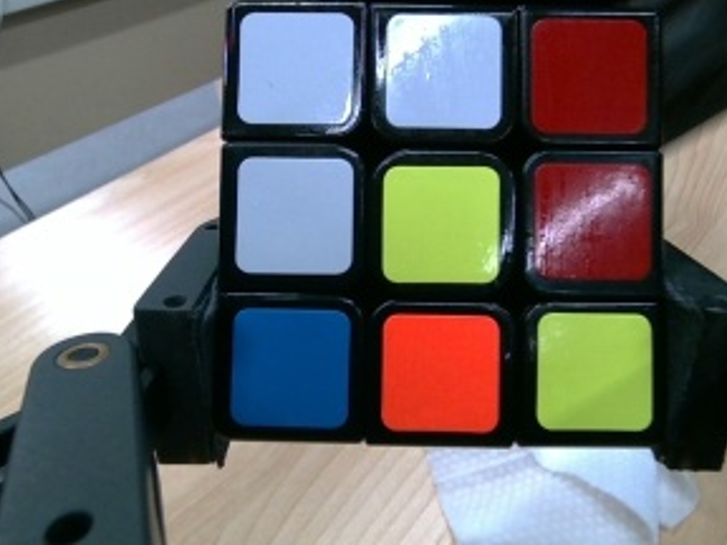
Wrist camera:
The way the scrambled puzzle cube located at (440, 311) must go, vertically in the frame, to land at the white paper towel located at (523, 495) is down.
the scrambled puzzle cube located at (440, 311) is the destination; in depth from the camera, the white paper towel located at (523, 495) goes closer
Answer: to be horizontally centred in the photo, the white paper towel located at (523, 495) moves left.
